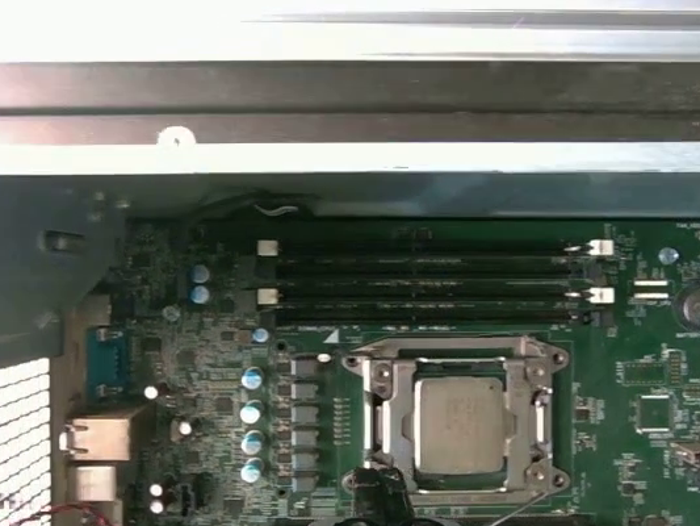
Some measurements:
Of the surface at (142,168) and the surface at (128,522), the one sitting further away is the surface at (128,522).
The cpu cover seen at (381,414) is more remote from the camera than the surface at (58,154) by 14.2 centimetres.
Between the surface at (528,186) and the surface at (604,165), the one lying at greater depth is the surface at (528,186).
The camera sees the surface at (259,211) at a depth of 22.2 centimetres.
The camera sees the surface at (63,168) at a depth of 8.7 centimetres.
